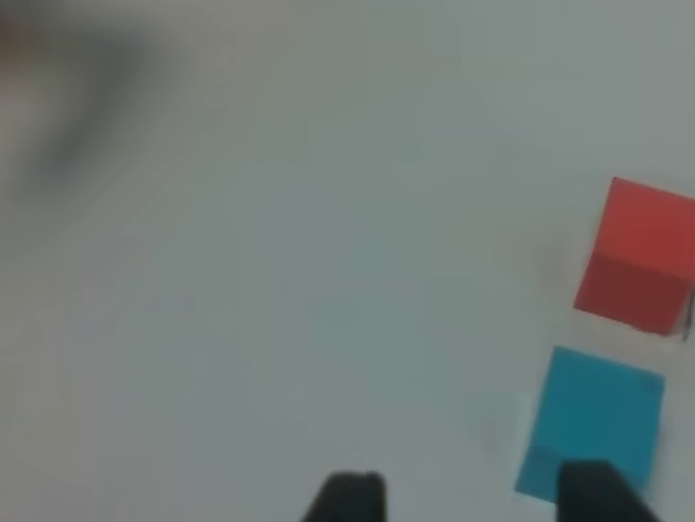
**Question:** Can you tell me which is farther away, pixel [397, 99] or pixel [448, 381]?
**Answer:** pixel [397, 99]

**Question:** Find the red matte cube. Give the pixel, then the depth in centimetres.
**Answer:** [644, 257], 40.1 centimeters

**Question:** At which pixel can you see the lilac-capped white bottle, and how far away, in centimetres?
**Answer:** No lilac-capped white bottle in view.

